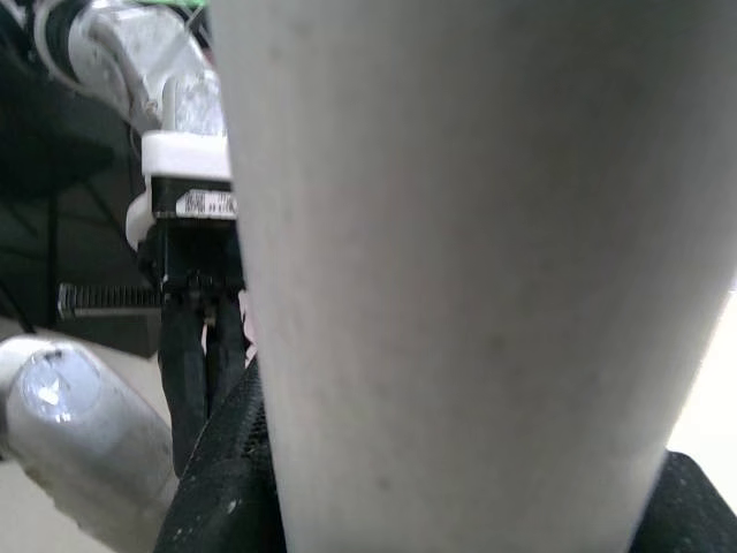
Measured from the camera, the closer of pixel <287, 31> and pixel <27, 349> is pixel <287, 31>.
Measured from the camera, the closer of pixel <637, 372> and pixel <164, 484> is pixel <637, 372>.
Measured from the camera, the closer of pixel <129, 76> and pixel <321, 168> is pixel <321, 168>.
Looking through the camera, pixel <112, 75> is about 24 cm away.
Pixel <321, 168> and pixel <112, 75> are 25 cm apart.
